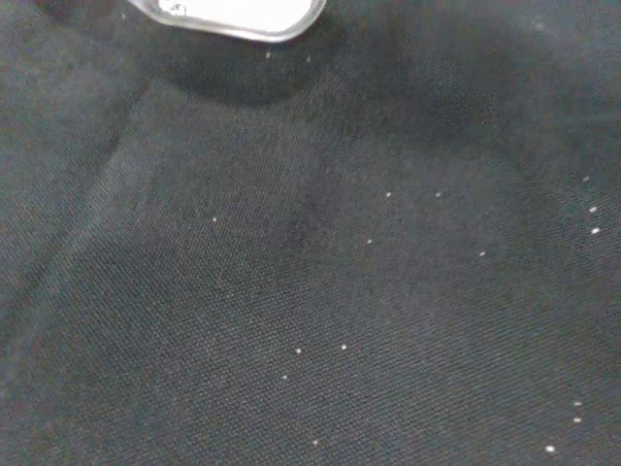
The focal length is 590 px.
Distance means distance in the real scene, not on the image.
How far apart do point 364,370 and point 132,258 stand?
0.059m

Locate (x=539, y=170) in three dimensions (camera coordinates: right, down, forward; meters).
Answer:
(0.060, -0.017, 0.158)

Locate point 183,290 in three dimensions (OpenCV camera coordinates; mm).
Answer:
(-30, 13, 136)

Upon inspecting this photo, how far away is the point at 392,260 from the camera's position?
0.467 ft

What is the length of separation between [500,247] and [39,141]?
0.120 meters

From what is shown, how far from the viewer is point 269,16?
176 mm

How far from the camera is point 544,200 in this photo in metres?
0.153

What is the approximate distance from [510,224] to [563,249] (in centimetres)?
1.4

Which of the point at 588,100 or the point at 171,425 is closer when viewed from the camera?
the point at 171,425

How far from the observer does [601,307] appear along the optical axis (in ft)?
0.456

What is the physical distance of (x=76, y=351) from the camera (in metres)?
0.127

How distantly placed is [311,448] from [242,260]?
0.045 m

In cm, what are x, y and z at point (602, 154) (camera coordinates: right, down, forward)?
(7.8, -2.1, 16.2)

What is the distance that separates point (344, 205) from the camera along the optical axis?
14.9 centimetres

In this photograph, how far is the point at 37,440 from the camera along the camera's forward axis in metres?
0.118

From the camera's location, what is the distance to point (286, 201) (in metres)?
0.149

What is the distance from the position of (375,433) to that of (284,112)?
88 mm

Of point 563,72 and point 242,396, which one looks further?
point 563,72

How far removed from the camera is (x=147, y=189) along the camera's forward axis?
0.149 m

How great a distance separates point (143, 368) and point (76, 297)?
23 millimetres
